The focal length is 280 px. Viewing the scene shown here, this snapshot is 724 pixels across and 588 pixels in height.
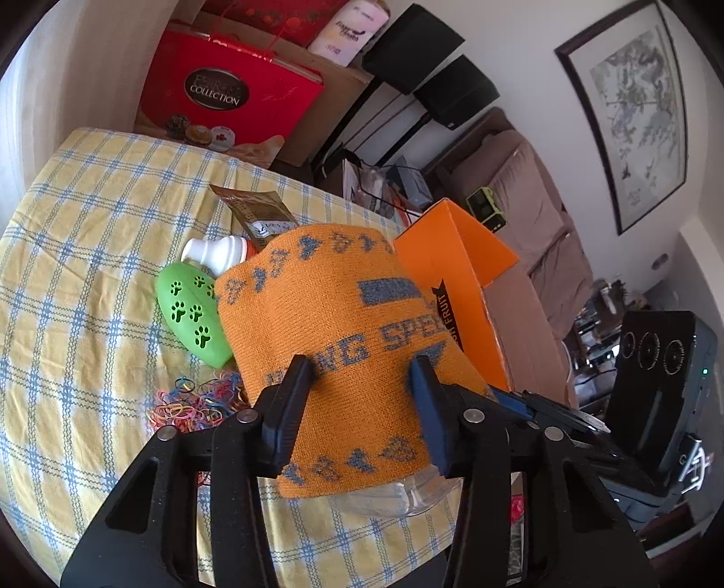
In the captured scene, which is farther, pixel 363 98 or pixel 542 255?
pixel 542 255

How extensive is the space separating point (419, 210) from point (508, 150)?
431 millimetres

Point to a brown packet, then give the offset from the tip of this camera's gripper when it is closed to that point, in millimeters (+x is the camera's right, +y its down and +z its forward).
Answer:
(257, 212), offset (-82, -99, 78)

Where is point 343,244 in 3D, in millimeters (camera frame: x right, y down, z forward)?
(-8, -23, 135)

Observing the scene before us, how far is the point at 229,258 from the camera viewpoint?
165 mm

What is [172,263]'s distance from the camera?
0.531 feet

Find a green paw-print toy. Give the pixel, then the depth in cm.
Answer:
(190,311), 13.8 cm

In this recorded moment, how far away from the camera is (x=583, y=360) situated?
1.70 m

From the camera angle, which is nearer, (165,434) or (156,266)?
(165,434)

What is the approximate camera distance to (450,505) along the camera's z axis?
7.90 inches

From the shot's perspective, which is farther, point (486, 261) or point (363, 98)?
point (363, 98)

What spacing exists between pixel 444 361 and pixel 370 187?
1.918 feet

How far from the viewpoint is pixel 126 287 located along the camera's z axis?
13.3 cm

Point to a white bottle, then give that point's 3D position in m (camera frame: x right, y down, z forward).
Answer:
(212, 253), at (-0.094, -0.025, 0.161)

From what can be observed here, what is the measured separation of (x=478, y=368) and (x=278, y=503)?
0.613 feet

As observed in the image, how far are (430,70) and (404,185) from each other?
1.503ft

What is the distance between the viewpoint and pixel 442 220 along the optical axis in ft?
0.94

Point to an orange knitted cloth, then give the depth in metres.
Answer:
[335,316], 0.118 metres

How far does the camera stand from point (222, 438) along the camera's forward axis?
0.209 ft

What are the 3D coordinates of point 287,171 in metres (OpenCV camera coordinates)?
(-0.163, -0.272, 0.577)

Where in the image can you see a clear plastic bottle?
(398, 495)

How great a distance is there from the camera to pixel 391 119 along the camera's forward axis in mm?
824
